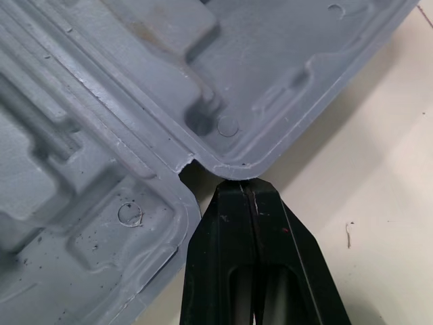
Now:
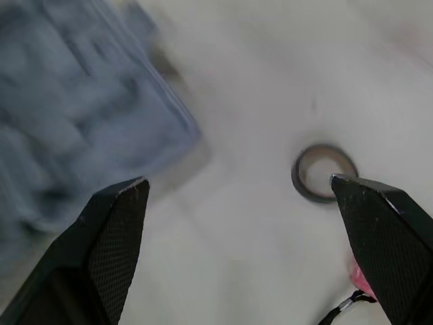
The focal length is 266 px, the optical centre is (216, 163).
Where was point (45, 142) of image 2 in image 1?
out of view
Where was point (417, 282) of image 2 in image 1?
on the gripper
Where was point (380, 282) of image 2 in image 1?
on the gripper
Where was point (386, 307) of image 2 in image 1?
on the gripper
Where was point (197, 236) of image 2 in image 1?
out of view
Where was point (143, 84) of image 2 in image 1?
out of view
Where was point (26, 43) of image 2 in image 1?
out of view
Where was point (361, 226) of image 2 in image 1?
on the gripper
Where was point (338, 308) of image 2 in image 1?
out of view
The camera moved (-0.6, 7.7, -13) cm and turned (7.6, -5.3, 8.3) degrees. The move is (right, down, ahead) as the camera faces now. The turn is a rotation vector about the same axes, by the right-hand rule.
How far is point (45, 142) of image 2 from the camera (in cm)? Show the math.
In image 1: out of view, so can't triangulate
Estimated depth ≈ 20.3 cm
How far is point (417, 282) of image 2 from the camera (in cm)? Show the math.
In image 1: it moves with the camera, so can't triangulate
Estimated depth ≈ 6.0 cm
